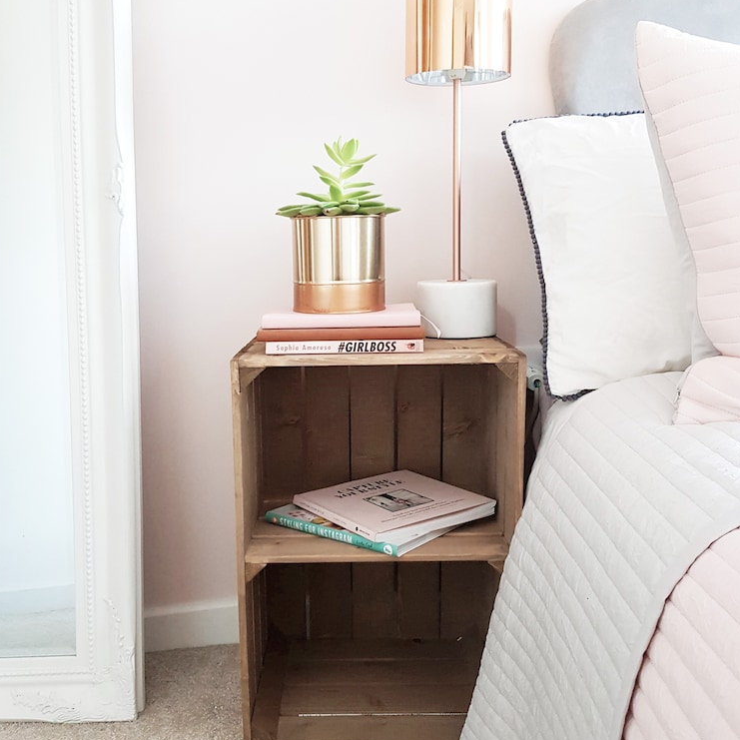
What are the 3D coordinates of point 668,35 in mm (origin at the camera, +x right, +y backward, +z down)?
(354, -1008, -397)

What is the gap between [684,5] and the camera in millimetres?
1445

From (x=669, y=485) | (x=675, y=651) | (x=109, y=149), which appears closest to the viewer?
(x=675, y=651)

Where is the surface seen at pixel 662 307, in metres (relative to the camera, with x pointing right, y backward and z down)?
(0.41, -1.20, -0.09)

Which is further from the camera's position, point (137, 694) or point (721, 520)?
point (137, 694)

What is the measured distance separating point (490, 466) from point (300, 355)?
46 centimetres

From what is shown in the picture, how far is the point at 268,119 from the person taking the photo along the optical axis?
1.52 m

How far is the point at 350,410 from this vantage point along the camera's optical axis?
1.56 m

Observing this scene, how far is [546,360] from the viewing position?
50.7 inches

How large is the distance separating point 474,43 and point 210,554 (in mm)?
1025

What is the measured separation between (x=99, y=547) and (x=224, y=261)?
0.54m

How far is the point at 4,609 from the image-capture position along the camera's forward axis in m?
1.37

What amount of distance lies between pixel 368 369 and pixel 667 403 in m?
0.63

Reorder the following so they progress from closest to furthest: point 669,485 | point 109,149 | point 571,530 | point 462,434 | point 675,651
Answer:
point 675,651, point 669,485, point 571,530, point 109,149, point 462,434

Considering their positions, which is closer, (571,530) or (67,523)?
(571,530)

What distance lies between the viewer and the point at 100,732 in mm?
1334

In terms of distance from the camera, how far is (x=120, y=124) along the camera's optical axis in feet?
4.36

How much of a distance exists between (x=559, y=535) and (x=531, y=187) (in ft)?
1.86

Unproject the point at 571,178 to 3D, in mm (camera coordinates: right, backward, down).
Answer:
(300, -1264, -285)

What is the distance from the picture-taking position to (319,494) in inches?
57.3

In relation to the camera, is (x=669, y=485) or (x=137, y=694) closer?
(x=669, y=485)

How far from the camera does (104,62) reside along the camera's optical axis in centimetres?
130

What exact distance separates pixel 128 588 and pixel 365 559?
0.41 meters
